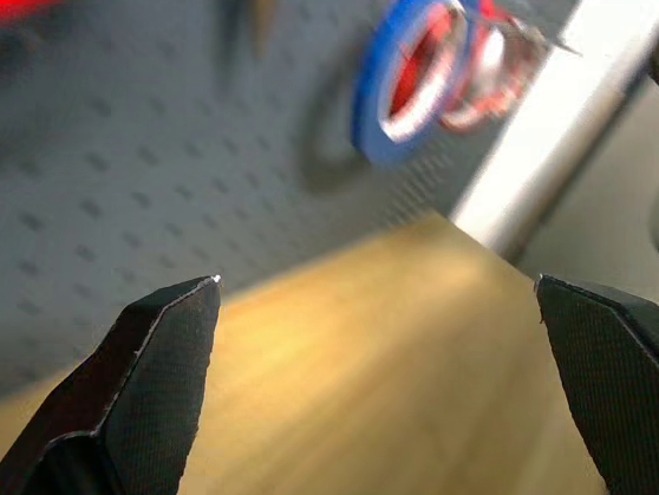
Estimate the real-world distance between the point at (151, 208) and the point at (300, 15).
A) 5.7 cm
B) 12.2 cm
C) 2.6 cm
B)
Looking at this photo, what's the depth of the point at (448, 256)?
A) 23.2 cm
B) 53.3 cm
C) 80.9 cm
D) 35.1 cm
B)
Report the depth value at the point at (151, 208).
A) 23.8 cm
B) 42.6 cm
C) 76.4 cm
A)
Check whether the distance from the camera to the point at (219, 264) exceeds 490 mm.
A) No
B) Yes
A)
